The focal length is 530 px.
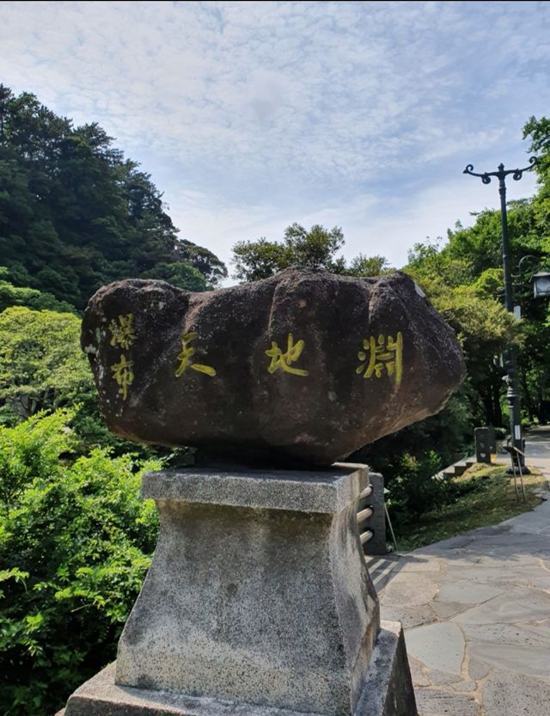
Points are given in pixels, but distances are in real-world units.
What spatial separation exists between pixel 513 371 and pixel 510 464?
2.50m

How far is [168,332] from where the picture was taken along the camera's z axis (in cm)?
235

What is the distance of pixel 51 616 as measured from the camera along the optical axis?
3084 mm

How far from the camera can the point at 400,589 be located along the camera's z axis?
4.95 m

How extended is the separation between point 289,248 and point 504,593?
8404 mm

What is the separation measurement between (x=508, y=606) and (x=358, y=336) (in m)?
3.55

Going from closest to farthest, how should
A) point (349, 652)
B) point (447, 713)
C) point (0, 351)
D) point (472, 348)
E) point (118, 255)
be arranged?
1. point (349, 652)
2. point (447, 713)
3. point (472, 348)
4. point (0, 351)
5. point (118, 255)

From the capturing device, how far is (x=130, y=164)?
138 ft

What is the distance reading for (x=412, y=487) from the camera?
9211 millimetres

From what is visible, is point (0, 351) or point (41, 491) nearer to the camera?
point (41, 491)

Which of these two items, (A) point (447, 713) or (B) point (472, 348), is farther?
(B) point (472, 348)

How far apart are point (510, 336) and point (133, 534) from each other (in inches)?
351

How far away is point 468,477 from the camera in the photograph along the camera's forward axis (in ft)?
37.9

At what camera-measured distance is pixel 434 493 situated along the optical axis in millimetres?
9352

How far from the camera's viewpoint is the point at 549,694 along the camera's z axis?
3014 millimetres

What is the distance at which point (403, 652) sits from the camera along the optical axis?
8.64ft

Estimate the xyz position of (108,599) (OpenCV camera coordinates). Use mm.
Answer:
(-989, 1436, 3158)

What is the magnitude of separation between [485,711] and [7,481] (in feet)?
11.4

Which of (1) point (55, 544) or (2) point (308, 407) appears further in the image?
(1) point (55, 544)

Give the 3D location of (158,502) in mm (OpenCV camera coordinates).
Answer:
(-508, 630, 2316)

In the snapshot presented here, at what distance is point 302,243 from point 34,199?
75.9 feet

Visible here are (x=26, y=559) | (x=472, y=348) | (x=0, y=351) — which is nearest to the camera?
(x=26, y=559)

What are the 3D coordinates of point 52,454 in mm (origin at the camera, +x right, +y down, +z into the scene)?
(-1786, 774, 4270)
